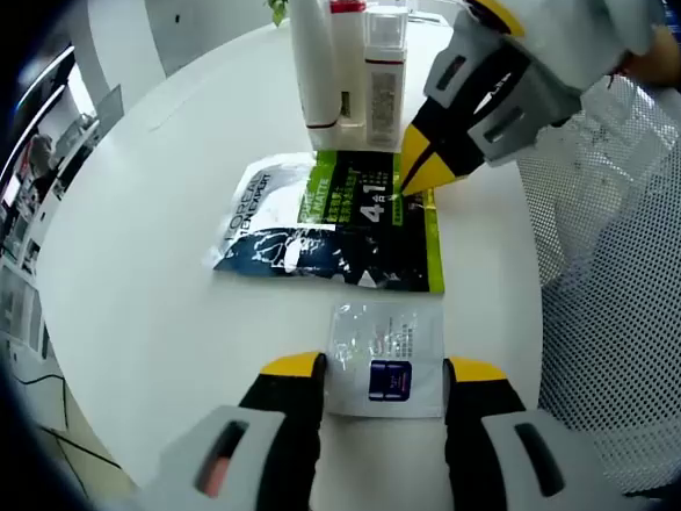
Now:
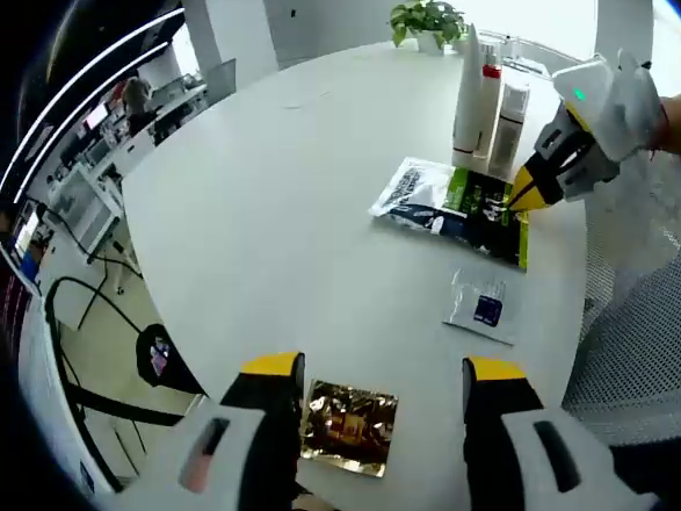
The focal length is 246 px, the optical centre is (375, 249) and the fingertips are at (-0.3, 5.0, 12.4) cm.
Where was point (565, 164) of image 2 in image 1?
[481, 108]
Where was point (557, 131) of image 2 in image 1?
[458, 59]
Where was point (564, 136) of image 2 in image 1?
[472, 64]
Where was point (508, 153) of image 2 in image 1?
[389, 111]
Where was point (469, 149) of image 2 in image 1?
[329, 120]
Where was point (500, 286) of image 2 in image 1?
[403, 334]
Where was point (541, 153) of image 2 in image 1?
[436, 99]
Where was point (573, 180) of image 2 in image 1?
[499, 131]
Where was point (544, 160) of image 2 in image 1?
[444, 109]
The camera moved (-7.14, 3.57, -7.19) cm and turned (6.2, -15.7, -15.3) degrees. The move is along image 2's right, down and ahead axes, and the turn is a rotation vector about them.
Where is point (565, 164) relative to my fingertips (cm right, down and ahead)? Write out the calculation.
Match in image 1: (481, 108)
Lens distortion: too large to triangulate
Depth by eye ≈ 16.7 cm
Right of the camera ≈ 17.6 cm
Down from the camera ≈ -7.9 cm
From the fingertips = (right, down, depth) - fingertips = (17.6, -7.9, 16.7) - (-0.3, 5.0, 12.4) = (17.9, -12.9, 4.3) cm
Between the fingers? no
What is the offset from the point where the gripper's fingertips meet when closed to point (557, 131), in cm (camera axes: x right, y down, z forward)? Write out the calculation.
Match in image 1: (458, 59)
Lens distortion: too large to triangulate
Depth by eye ≈ 16.1 cm
Right of the camera ≈ 16.8 cm
Down from the camera ≈ -10.9 cm
From the fingertips = (right, down, depth) - fingertips = (16.8, -10.9, 16.1) - (-0.3, 5.0, 12.4) = (17.1, -15.9, 3.7) cm
Between the fingers? no
